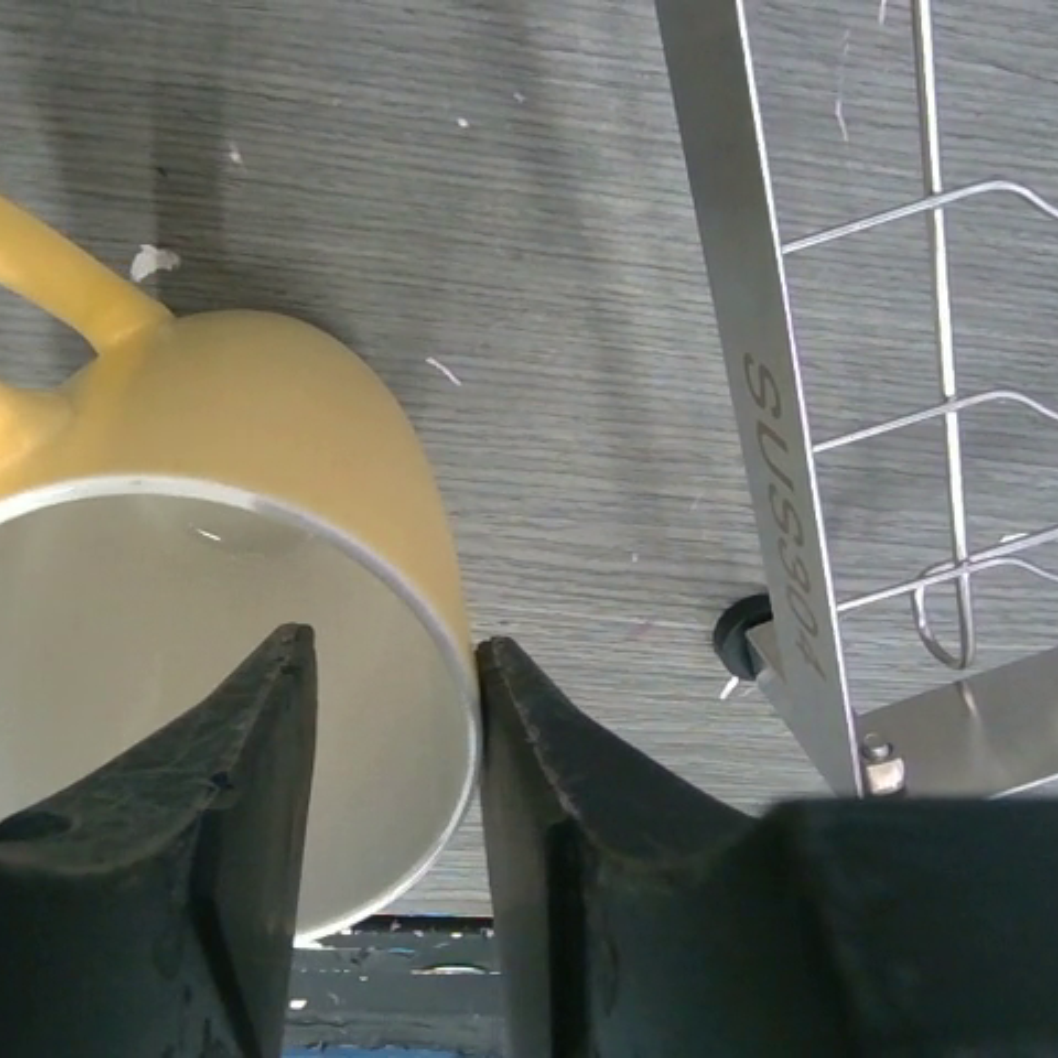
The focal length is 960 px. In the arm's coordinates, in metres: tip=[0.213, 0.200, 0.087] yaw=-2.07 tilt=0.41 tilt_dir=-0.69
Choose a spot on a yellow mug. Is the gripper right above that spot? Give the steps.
Yellow mug: pixel (250, 457)
Going straight down, the gripper lands at: (368, 463)
Gap right in the picture ≈ -0.017 m
Gap up in the picture ≈ 0.042 m
Picture right, in the arm's axes = (cos(yaw), sin(yaw)) = (cos(-2.07), sin(-2.07)) = (-0.479, -0.878)
Picture up, in the arm's axes = (-sin(yaw), cos(yaw)) = (0.878, -0.479)
Move = gap right · picture right + gap up · picture up = -0.017 · (-0.479, -0.878) + 0.042 · (0.878, -0.479) = (0.045, -0.005) m
New position = tip + move = (0.213, 0.200) + (0.045, -0.005) = (0.258, 0.195) m
Length of the move = √(0.045² + (-0.005)²) = 0.045 m
Lined up (within 0.02 m)? 0.045 ≥ 0.02, so no
